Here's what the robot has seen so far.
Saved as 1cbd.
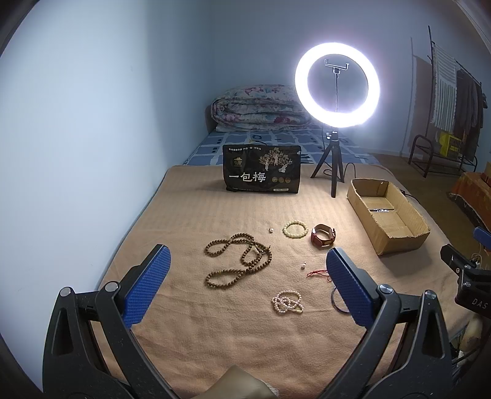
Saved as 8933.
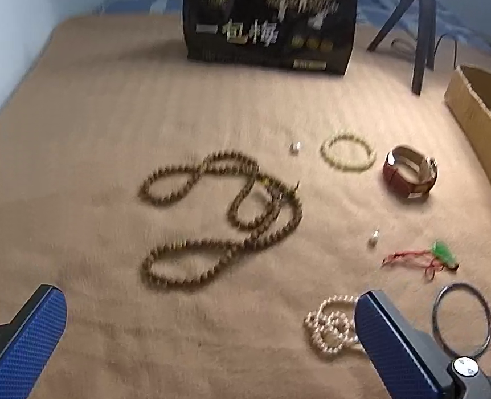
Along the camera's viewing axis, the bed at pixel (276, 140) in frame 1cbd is 1082 millimetres out.
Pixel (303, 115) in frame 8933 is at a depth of 407 millimetres.
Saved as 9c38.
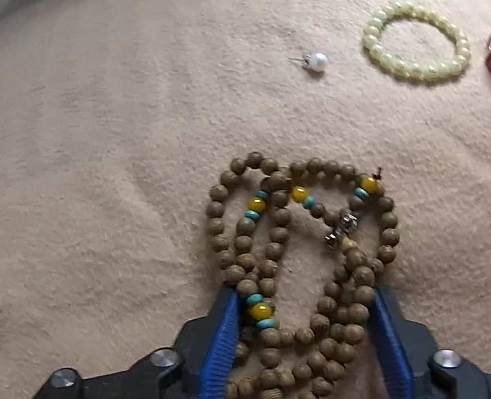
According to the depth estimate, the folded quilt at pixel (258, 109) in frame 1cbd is 1208 millimetres from the camera.
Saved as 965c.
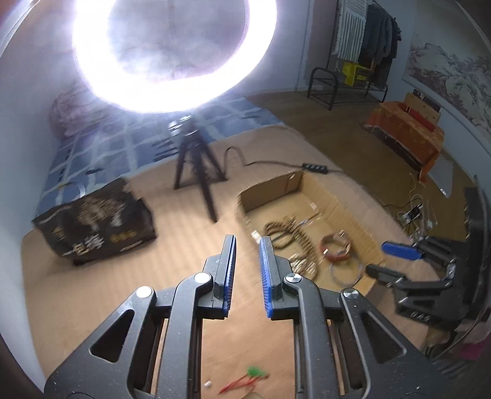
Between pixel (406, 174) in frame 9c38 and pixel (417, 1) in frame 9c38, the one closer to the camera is pixel (406, 174) in frame 9c38.
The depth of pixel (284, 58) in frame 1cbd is 1298 millimetres.
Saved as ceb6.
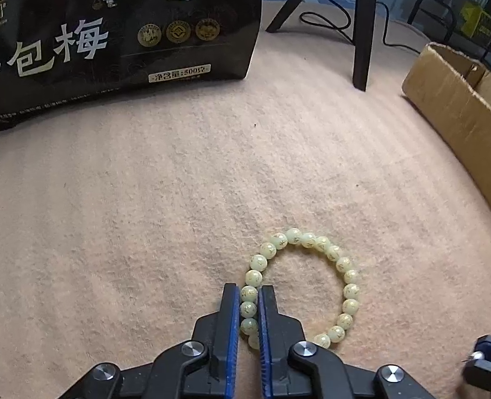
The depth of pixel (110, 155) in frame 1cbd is 393 millimetres.
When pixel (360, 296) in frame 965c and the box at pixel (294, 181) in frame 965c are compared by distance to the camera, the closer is pixel (360, 296) in frame 965c.
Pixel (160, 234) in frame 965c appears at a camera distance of 342 millimetres.
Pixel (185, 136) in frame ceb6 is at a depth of 171 millimetres.
